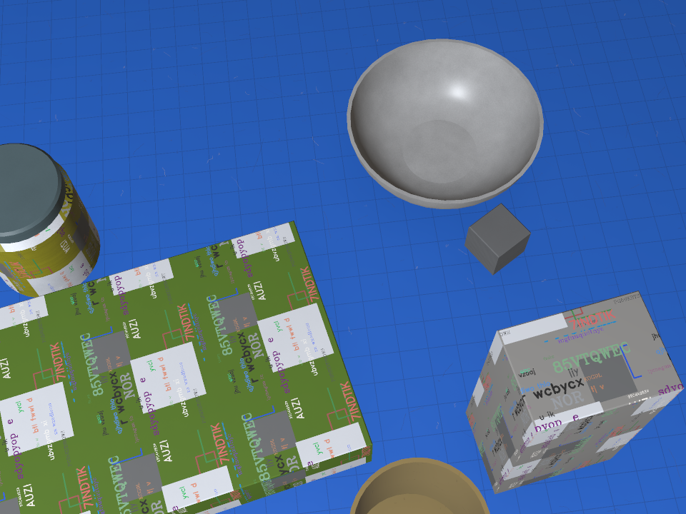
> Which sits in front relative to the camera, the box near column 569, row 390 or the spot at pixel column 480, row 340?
It's the box near column 569, row 390.
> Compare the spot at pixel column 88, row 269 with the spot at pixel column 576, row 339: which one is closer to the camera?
The spot at pixel column 576, row 339 is closer.
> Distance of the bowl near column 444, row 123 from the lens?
Close to 82.7 cm.
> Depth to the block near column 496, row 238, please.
The camera is 74.4 cm from the block near column 496, row 238.
